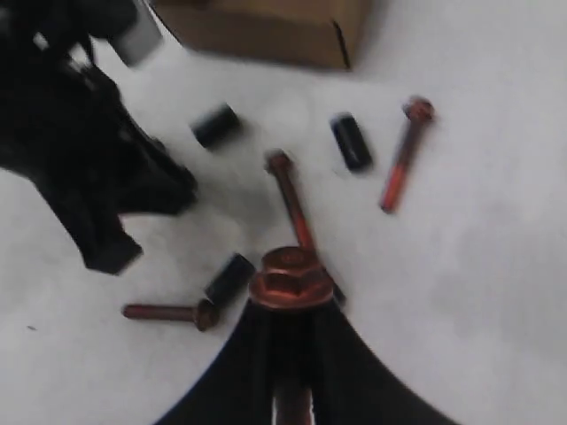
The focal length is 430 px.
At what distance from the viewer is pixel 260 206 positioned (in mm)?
401

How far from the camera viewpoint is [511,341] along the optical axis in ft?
0.902

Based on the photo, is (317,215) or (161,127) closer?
(317,215)

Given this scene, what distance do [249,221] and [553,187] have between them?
240 mm

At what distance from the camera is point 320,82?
442mm

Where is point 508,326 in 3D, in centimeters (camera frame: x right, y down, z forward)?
(14.1, 8.2, 27.9)

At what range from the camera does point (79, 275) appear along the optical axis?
45.7 cm

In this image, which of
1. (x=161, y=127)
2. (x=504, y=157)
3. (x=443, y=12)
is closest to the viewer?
(x=504, y=157)

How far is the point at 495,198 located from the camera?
1.050ft

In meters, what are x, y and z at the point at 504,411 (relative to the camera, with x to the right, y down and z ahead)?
(0.129, 0.127, 0.260)

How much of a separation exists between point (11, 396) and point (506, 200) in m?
0.473

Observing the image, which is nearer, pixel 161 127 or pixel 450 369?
pixel 450 369

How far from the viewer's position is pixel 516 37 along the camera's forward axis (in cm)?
37.6

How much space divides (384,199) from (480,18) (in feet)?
0.654

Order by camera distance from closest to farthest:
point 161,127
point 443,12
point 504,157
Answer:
1. point 504,157
2. point 443,12
3. point 161,127

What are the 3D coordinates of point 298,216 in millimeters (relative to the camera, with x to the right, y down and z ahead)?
(9, 16, 359)

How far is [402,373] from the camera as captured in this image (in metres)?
0.291

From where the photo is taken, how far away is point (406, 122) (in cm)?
37.9

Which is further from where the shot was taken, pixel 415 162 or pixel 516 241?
pixel 415 162

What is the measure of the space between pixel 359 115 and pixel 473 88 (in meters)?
0.098

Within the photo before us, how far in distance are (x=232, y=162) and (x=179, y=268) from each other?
116mm

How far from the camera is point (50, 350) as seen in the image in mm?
425

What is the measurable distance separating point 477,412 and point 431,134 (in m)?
0.209
